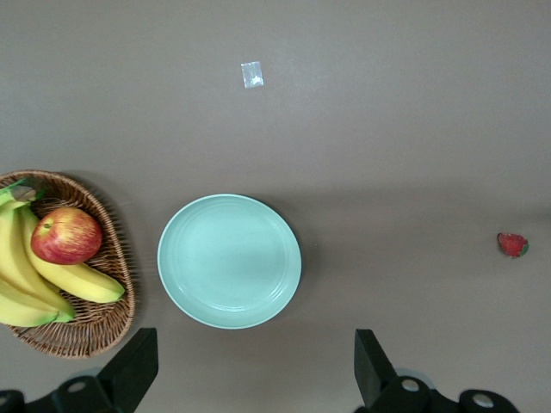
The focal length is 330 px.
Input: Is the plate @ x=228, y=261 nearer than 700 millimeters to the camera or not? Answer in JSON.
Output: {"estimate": true}
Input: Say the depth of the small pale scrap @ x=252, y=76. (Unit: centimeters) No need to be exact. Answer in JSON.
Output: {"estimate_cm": 43}
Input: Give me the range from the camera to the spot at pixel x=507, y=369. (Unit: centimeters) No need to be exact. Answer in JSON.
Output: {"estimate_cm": 51}
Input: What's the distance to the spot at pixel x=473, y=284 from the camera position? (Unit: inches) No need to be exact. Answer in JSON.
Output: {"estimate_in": 19}
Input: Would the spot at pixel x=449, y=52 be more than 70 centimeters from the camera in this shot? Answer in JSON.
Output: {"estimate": false}
